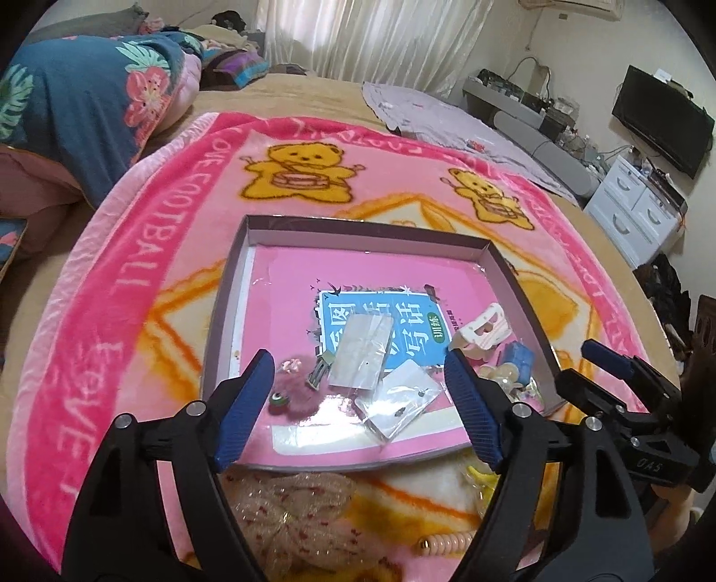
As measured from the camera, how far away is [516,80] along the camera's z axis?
6.577 feet

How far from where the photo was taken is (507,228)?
444 millimetres

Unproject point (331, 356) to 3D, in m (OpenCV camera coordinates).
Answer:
(-0.020, 0.054, 0.206)

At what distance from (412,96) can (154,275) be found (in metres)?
1.482

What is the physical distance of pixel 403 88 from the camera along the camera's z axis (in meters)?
1.327

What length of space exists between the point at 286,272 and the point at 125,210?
261 millimetres

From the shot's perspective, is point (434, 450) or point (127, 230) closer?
point (434, 450)

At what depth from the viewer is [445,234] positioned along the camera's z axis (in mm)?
318

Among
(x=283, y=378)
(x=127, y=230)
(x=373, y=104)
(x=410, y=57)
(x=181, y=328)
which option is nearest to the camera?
(x=283, y=378)

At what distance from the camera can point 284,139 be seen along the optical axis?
48.0 cm

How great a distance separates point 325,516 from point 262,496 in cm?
3.8

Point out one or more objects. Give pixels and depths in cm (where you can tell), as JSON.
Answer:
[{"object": "shallow grey-walled tray", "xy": [367, 233], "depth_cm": 30.1}, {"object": "mesh bow", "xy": [291, 502]}, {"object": "spiral hair tie", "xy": [448, 544]}, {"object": "small metal clip", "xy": [318, 370], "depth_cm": 18.3}]

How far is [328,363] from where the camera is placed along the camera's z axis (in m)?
0.197

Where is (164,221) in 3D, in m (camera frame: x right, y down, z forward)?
(-0.242, -0.080, 0.279)

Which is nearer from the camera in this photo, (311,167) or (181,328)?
(181,328)

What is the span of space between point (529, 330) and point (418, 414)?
166mm

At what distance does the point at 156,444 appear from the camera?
0.184 feet

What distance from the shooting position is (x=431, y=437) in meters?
0.185
